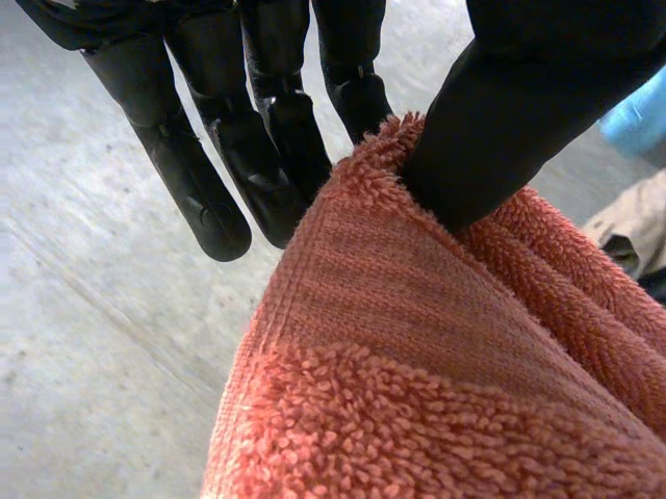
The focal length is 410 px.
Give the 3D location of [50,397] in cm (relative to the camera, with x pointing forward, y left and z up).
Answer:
(64.9, 45.5, -23.2)

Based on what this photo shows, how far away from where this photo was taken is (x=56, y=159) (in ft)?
2.919

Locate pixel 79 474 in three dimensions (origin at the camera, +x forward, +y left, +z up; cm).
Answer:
(60.5, 38.0, -33.2)

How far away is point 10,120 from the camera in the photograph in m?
0.915

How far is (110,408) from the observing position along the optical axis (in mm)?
661

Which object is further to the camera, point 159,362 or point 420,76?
point 420,76

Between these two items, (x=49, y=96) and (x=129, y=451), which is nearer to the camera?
(x=129, y=451)

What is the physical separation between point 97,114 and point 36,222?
0.331 meters

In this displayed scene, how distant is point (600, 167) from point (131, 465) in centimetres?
154.3

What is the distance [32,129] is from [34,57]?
25.8 cm

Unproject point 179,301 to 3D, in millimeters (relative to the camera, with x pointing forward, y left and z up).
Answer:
(784, 297, -94)

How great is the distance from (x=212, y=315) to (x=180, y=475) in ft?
0.898

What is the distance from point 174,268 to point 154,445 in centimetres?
32.6

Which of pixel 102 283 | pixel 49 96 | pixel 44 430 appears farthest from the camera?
pixel 49 96

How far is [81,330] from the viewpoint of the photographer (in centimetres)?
71.5

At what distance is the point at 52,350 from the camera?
686mm

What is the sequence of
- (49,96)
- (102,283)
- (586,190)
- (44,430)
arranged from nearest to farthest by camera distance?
(44,430) → (102,283) → (49,96) → (586,190)

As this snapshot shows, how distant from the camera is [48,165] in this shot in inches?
34.53

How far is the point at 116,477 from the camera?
61.4 cm

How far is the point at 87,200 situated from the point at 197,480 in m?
0.601

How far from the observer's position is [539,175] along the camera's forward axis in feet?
4.132

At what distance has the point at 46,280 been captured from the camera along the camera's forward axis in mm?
748
